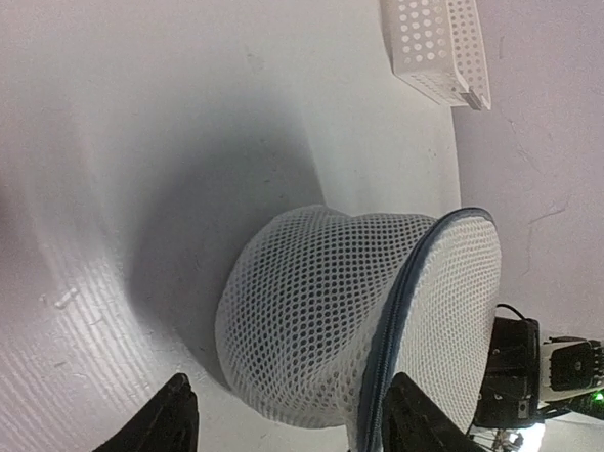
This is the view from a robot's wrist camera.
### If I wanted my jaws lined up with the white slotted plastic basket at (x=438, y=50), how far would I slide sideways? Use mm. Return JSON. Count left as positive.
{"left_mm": -166}

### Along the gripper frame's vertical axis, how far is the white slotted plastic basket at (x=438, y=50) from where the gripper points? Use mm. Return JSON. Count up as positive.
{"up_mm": 107}

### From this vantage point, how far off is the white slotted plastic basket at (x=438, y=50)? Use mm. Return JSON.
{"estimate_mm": 347}

